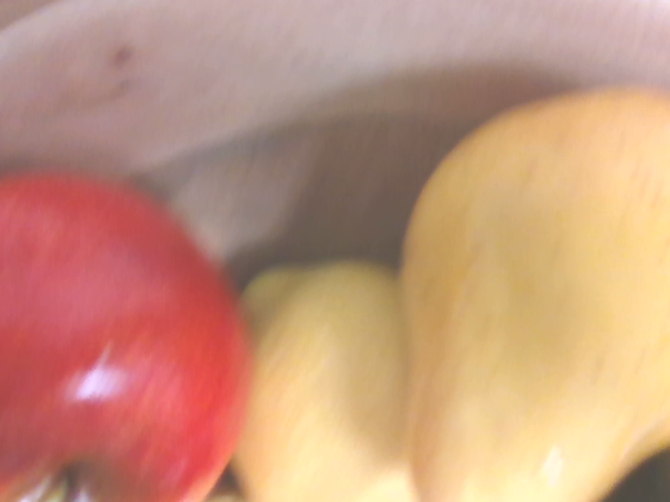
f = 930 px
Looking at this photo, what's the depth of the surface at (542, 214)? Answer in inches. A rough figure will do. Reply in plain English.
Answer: From the lens, the surface at (542, 214) is about 7 inches away.
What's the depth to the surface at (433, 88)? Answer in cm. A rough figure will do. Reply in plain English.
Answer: In camera coordinates, the surface at (433, 88) has a depth of 21 centimetres.
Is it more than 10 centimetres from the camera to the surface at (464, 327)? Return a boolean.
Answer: True
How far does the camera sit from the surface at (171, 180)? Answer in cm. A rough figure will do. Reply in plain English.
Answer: The surface at (171, 180) lies at roughly 23 centimetres from the camera.
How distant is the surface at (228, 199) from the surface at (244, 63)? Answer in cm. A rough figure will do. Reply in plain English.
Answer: distance from the surface at (244, 63) to the surface at (228, 199) is roughly 4 centimetres
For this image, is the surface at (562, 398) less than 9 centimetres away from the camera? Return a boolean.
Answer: False
